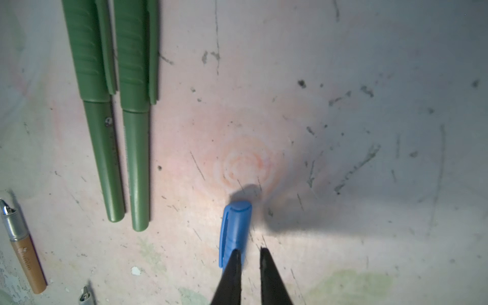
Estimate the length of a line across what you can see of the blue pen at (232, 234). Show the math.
True size ≈ 1.7 cm
Edge pixels: (220, 233), (247, 237)
Apparent size = sqrt((247 - 220)^2 + (237 - 233)^2) = 27 px
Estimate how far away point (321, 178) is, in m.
0.087
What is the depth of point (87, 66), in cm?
8.9
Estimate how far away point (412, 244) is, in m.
0.086
